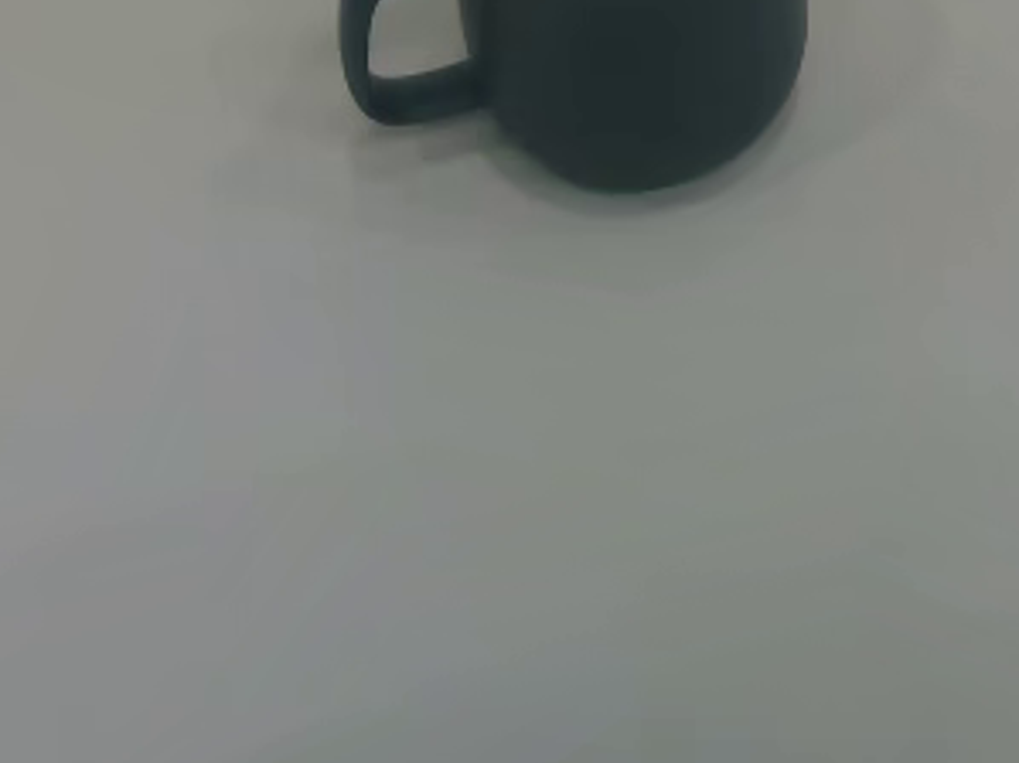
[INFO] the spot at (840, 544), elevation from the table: 0.0 centimeters
